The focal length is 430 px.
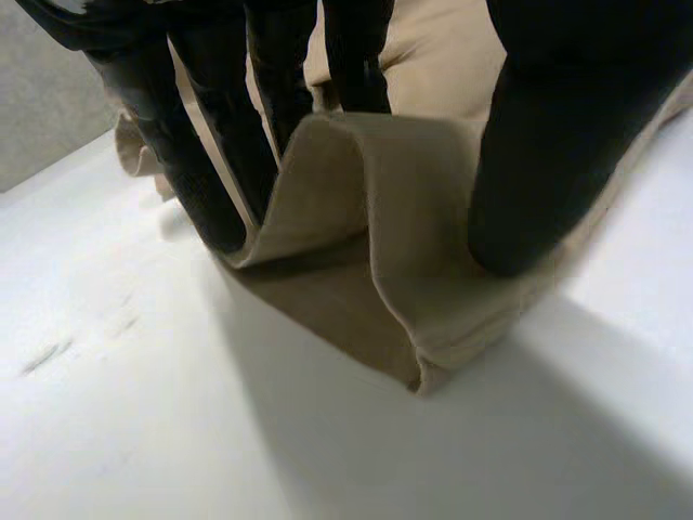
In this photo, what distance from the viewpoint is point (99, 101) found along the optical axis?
2.117ft

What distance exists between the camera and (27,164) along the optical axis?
0.64 meters

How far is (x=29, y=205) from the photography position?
0.55 metres

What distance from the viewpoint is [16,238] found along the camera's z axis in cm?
47.4

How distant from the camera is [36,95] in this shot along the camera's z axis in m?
0.61

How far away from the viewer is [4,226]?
523mm

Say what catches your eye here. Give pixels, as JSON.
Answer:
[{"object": "cloth", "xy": [368, 207]}]

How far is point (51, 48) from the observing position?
0.59 meters
